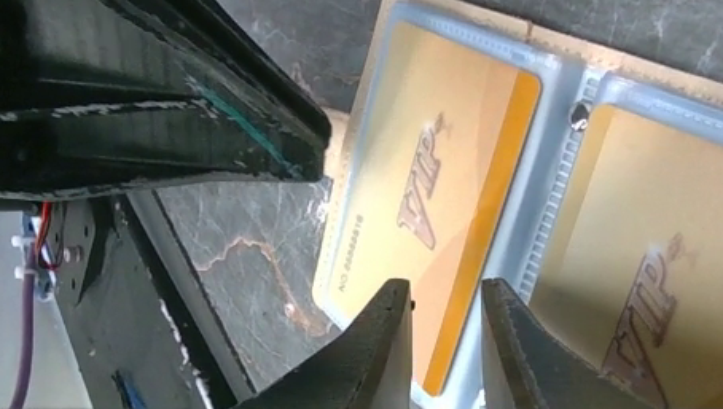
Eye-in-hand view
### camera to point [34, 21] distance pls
Looks like 16.6 centimeters.

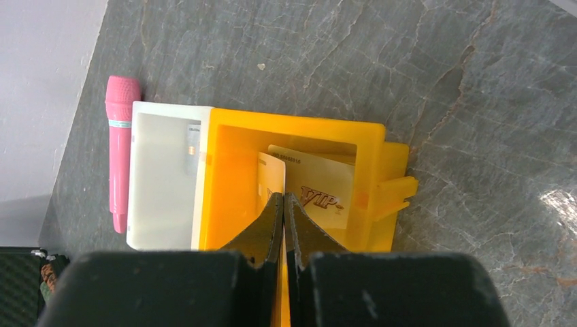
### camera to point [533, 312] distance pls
Looks like 15.6 centimeters.

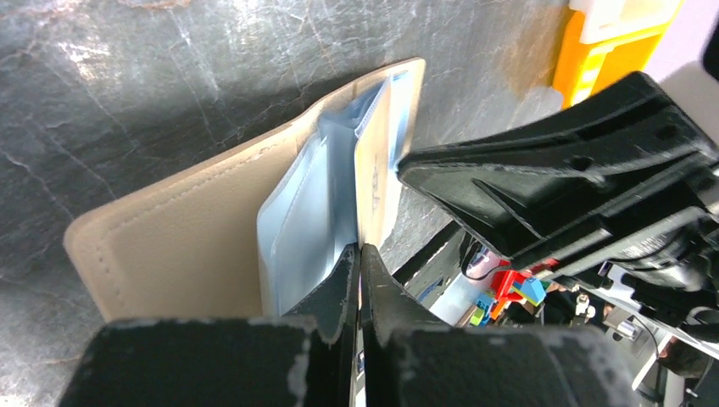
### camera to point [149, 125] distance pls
Looks like 9.0 centimeters.

